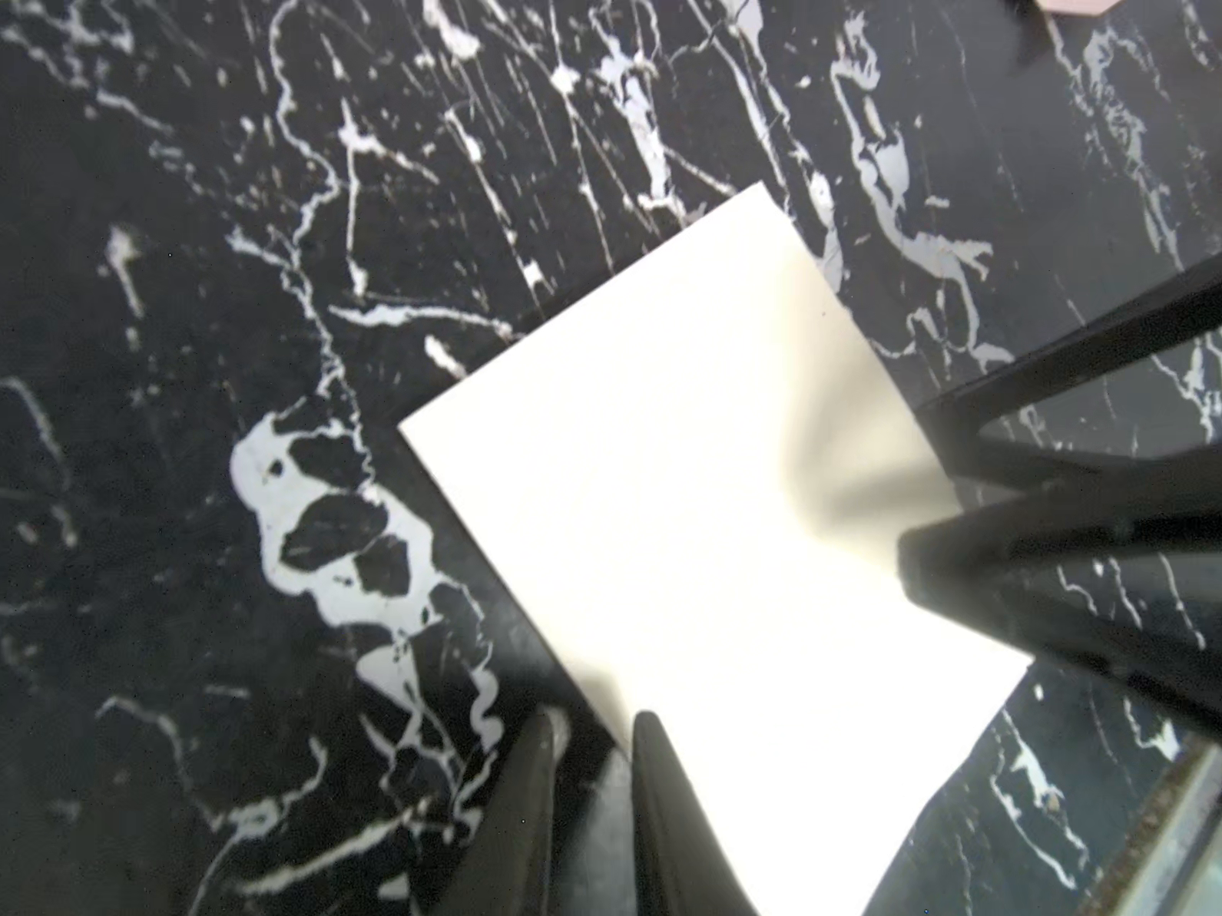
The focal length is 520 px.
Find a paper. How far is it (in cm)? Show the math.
Pixel: (684, 468)
Edges: (579, 303), (922, 807)
Size in the image = √((922 - 579)² + (807 - 303)²) = 610 px
Actual size ≈ 14.1 cm
Depth = focal length · actual size / size in the image = 520 · 14.1 / 610 = 12.0 cm
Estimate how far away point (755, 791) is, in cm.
11.1
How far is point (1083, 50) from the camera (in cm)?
19.0
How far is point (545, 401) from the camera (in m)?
0.104
